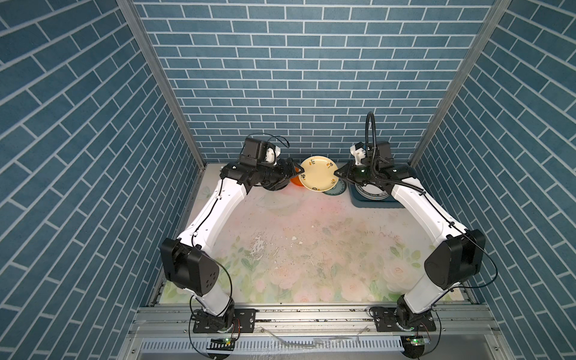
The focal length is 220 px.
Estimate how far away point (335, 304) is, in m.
0.809
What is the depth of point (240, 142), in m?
1.184
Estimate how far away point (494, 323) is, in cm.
75.1
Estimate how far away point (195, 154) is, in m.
1.210
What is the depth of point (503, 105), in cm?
72.2
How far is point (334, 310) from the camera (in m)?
0.787
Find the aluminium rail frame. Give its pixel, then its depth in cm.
(478, 334), 73.2 cm
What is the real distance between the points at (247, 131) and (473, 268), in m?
1.013
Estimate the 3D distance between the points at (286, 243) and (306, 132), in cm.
56.0
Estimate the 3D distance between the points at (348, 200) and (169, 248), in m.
0.821
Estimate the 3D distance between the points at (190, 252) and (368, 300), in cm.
65.6
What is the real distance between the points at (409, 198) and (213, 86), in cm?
88.1
